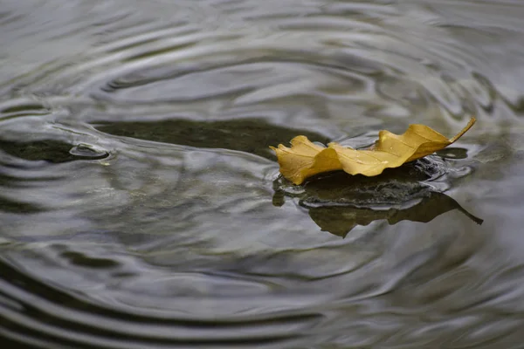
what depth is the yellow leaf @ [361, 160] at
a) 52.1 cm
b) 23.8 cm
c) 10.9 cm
a) 52.1 cm
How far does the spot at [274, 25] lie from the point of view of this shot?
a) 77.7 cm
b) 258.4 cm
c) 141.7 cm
a) 77.7 cm
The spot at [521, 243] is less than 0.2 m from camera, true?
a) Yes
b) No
b) No
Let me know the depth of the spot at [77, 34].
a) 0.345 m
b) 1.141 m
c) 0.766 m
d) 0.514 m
c) 0.766 m
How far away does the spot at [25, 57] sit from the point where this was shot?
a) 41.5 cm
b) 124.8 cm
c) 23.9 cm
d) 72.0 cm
d) 72.0 cm
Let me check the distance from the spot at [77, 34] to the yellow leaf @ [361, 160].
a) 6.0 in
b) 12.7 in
b) 12.7 in
